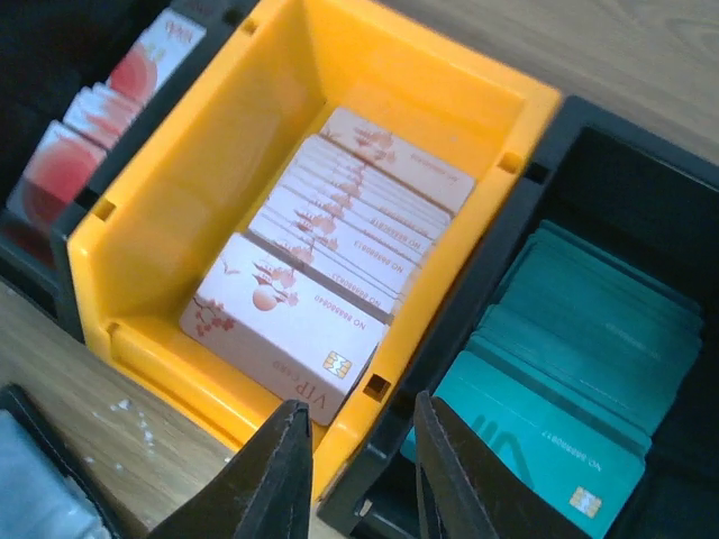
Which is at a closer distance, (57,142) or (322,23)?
(322,23)

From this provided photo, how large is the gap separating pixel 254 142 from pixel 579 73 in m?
0.183

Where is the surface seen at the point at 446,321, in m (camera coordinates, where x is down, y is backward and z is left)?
(0.016, -0.137, -0.027)

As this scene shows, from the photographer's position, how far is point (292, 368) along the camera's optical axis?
0.660 ft

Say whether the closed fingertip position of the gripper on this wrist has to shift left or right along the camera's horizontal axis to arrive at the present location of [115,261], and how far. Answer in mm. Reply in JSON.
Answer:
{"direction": "left", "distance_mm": 93}

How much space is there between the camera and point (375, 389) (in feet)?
0.451

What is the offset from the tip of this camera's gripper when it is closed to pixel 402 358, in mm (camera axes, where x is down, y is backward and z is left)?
(-6, -41, -12)

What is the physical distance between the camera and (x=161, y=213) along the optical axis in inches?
6.74

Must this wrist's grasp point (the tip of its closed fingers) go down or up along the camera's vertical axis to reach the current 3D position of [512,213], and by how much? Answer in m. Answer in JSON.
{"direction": "up", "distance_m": 0.052}

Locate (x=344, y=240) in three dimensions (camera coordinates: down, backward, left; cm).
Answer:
(-1.5, -21.2, 0.8)

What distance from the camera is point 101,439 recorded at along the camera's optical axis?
21.4 centimetres

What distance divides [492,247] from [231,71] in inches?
4.54

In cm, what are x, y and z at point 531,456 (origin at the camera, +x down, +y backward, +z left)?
(7.8, -18.4, -7.2)

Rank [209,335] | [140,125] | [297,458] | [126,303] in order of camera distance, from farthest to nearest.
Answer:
[209,335], [126,303], [140,125], [297,458]

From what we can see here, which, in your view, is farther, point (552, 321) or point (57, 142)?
point (57, 142)

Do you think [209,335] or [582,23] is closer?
[209,335]

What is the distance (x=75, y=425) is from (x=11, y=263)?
8.4 centimetres

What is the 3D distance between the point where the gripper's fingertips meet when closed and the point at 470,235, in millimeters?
75

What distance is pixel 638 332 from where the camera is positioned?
19.3 cm

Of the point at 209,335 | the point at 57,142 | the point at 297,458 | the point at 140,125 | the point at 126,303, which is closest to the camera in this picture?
the point at 297,458

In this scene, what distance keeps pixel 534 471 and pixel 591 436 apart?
0.094 ft

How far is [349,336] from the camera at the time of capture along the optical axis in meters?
0.200

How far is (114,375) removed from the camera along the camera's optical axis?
0.221 m

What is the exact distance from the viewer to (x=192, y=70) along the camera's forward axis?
0.164 metres

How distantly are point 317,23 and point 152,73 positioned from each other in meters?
0.115

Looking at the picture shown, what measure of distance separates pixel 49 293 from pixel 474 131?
19.7 cm

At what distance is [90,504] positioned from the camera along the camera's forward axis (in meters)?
0.203
